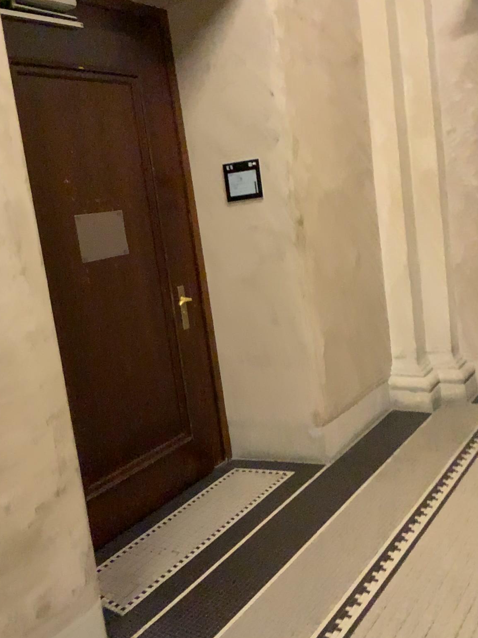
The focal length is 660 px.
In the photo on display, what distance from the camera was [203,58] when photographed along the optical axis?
3.47 metres

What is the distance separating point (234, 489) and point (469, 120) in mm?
2698

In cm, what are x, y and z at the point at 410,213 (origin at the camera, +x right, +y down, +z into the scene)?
(112, -69, 433)

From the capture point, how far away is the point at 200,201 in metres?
3.63

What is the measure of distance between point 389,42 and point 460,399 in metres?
2.34

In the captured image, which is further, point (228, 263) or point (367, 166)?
point (367, 166)

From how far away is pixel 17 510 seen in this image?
2007 millimetres

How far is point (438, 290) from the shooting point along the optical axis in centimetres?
444

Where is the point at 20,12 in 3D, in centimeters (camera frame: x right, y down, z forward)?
(-90, -126, 266)

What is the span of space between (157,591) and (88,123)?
2061 mm

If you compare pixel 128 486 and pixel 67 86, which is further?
pixel 128 486

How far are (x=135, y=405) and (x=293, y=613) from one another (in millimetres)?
1290

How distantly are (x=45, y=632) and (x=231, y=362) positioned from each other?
1934 mm

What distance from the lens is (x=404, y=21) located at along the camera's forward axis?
163 inches

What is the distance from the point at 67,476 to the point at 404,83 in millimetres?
3263

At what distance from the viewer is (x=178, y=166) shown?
3597 millimetres

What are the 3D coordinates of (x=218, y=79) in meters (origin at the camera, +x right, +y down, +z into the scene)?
(-0.11, -1.26, 3.46)

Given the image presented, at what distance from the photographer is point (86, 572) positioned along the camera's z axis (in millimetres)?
2254

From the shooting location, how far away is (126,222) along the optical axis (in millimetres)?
3219

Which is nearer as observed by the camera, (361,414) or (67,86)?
(67,86)

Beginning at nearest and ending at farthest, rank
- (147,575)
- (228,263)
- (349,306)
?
(147,575) < (228,263) < (349,306)

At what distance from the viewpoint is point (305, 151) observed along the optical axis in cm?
357

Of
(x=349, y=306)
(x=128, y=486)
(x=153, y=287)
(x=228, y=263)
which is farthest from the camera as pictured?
(x=349, y=306)
